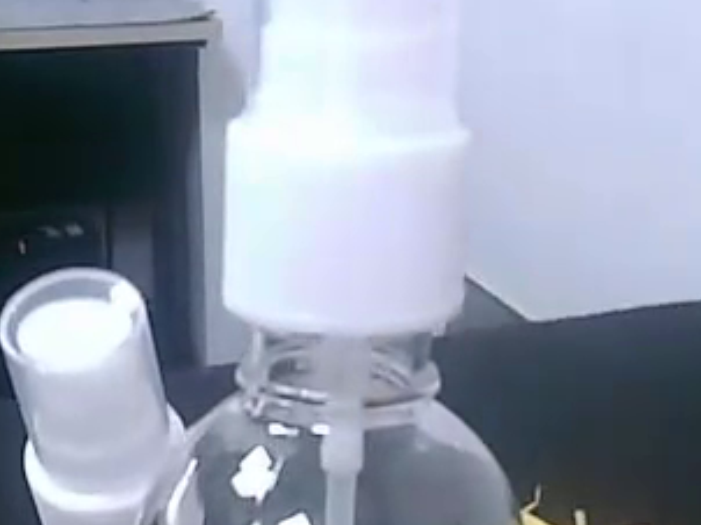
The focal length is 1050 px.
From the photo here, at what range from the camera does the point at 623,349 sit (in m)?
0.523

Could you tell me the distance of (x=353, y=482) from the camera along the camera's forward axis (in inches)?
4.07

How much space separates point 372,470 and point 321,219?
0.026 m

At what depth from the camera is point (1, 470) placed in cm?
39.2

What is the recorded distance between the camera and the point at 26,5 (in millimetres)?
1705

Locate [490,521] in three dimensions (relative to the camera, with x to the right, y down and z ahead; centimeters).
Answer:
(1.5, 2.7, 10.9)

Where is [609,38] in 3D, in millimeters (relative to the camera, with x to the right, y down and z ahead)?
(249, -215, 1067)

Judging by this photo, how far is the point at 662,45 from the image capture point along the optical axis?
993mm

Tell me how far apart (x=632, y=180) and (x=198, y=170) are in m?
0.880

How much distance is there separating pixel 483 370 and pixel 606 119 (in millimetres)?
655

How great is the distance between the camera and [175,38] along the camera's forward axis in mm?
1642

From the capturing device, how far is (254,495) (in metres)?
0.105

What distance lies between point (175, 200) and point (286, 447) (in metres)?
1.699

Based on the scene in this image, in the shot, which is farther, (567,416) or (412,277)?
(567,416)

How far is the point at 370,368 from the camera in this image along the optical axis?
104mm

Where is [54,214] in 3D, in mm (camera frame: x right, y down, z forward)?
(-492, -79, 1744)

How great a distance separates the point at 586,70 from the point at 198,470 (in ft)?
3.450

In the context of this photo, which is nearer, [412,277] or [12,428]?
[412,277]

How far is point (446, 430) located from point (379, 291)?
0.83 inches

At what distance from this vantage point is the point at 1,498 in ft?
1.228
